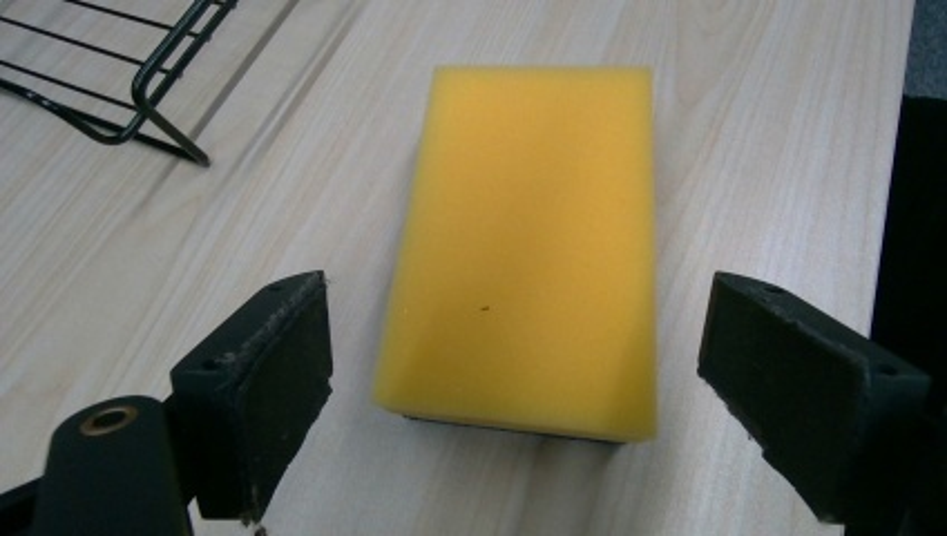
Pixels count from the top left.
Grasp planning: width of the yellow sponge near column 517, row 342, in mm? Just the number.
68
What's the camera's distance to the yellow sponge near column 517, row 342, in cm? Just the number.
12
